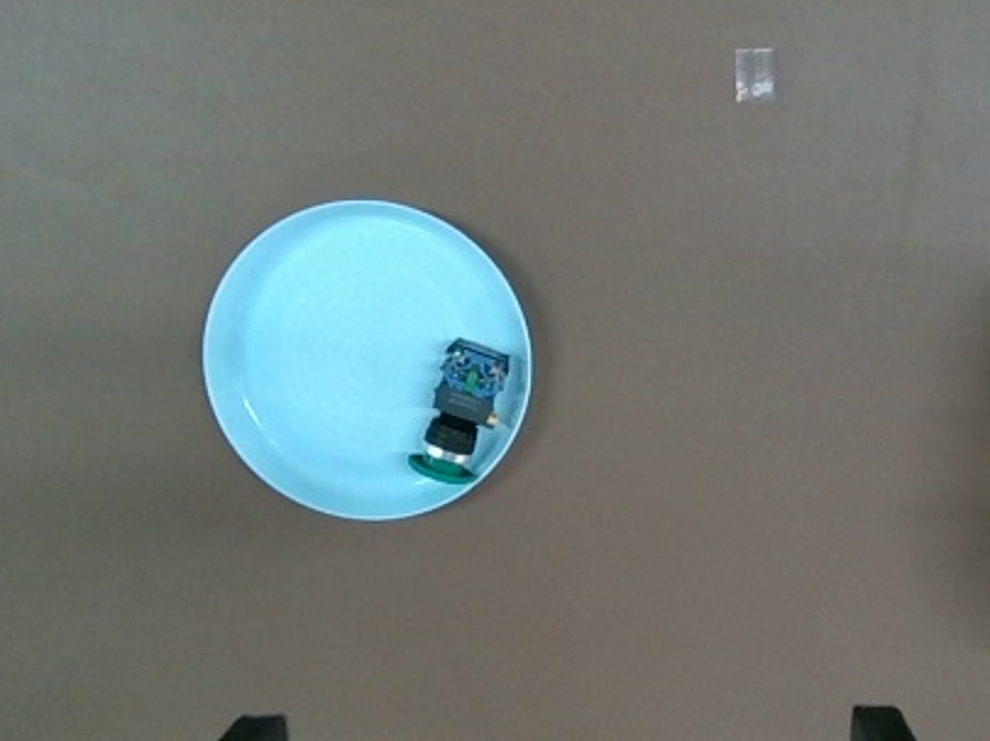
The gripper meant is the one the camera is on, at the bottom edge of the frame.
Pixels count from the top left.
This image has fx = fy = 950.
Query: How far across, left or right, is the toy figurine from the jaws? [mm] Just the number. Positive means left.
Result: 82
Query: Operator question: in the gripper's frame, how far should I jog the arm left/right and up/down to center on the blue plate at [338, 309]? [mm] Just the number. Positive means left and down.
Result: [163, -62]
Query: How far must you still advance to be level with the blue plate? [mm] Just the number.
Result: 391
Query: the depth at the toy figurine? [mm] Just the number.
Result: 532
